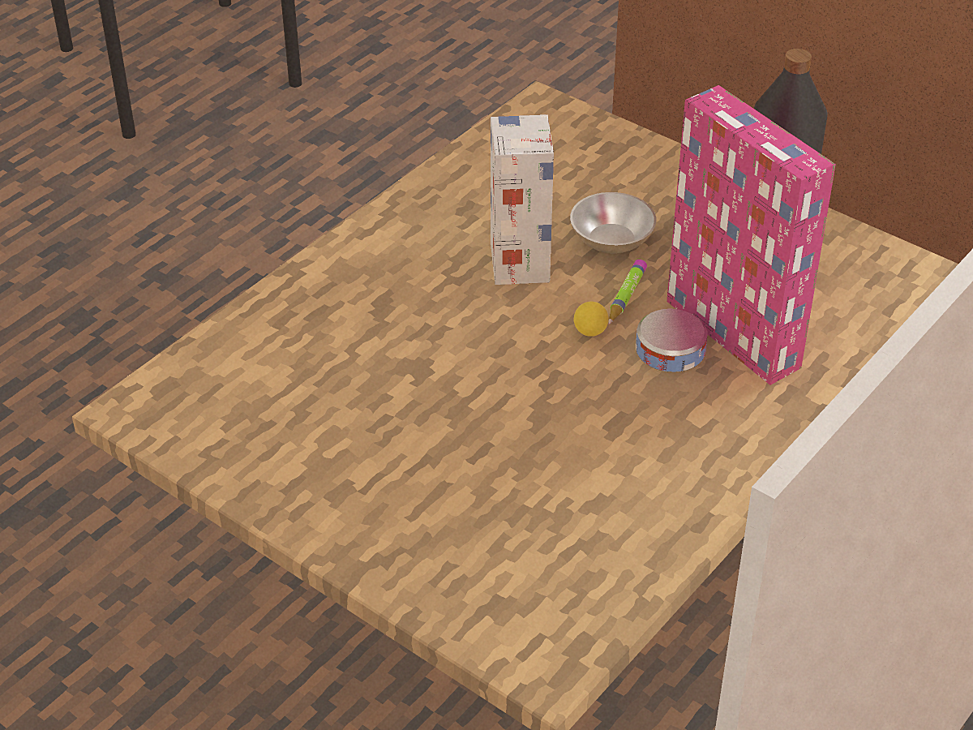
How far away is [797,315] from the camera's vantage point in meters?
1.987

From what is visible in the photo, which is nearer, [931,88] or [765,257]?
[765,257]

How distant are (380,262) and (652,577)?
61.6cm

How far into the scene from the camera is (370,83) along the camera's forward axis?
12.083ft

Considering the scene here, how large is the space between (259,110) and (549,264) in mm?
1607

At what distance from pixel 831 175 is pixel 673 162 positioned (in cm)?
52.6

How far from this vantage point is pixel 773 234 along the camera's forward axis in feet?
6.279

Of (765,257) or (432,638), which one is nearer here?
(432,638)

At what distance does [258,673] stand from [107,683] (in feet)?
0.727

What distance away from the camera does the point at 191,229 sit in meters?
3.312

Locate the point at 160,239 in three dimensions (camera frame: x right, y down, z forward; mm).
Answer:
(-629, -241, 3290)

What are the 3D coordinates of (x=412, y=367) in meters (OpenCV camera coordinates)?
(-0.090, 0.003, 2.065)

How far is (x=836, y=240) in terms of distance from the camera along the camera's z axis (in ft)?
7.360

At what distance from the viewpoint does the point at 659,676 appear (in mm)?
2528

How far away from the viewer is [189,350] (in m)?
2.088

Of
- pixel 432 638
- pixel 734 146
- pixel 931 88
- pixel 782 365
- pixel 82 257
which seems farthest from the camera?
pixel 82 257

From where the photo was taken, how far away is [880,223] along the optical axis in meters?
2.550
